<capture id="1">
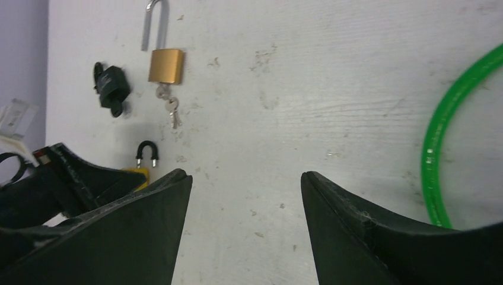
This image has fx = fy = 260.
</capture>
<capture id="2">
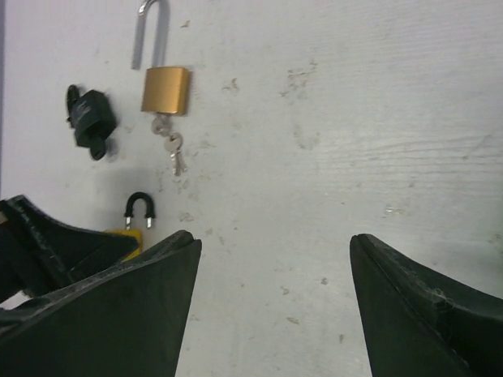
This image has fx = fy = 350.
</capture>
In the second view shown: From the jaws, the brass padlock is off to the left as seen in the photo.
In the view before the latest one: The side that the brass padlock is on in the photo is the left.
